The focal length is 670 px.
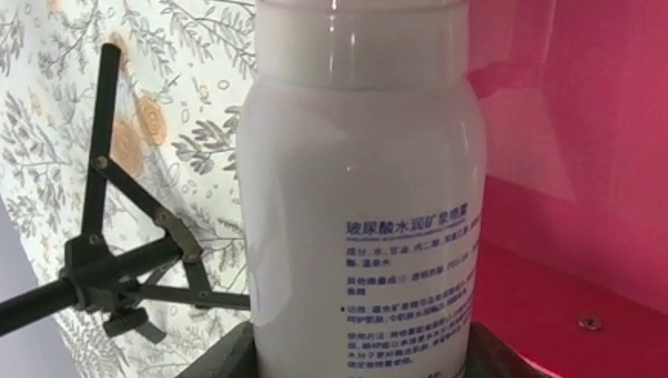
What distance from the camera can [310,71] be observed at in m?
0.096

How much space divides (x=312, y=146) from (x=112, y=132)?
32.7 cm

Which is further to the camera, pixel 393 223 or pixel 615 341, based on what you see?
pixel 615 341

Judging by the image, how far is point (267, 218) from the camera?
10.5cm

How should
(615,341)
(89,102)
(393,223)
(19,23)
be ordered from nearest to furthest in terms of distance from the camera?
(393,223) < (615,341) < (89,102) < (19,23)

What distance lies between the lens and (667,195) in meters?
0.178

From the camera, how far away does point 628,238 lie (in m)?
0.189

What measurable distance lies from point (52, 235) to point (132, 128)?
0.190 metres

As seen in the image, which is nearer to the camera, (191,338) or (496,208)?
(496,208)

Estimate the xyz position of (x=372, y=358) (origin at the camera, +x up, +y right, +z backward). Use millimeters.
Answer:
(-28, 6, -107)

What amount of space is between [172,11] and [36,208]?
0.908ft

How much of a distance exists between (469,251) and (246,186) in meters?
0.038

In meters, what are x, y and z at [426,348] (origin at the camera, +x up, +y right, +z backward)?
(-0.027, 0.016, -0.109)

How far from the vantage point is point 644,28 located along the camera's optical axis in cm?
17.0

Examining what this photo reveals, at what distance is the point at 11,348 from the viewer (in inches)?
23.54

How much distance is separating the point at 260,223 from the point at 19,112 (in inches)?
17.37

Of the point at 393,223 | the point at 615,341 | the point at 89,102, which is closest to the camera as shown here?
the point at 393,223

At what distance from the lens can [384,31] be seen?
9.3 centimetres

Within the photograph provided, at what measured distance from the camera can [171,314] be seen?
16.59 inches

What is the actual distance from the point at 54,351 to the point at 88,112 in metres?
0.305

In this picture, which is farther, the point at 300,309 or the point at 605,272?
the point at 605,272

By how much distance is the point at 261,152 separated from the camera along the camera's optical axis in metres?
0.101

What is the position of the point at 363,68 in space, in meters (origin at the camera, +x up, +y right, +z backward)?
(0.016, 0.004, -0.094)
